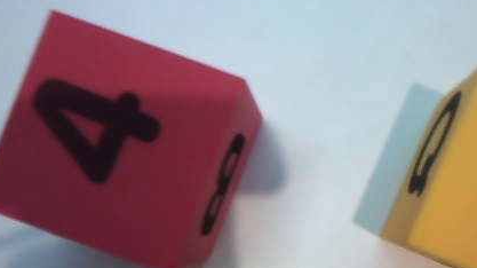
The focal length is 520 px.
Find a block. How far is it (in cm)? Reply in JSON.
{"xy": [121, 155], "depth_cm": 12.5}
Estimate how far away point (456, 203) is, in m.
0.124
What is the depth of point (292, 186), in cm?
17.5
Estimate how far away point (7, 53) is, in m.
0.177
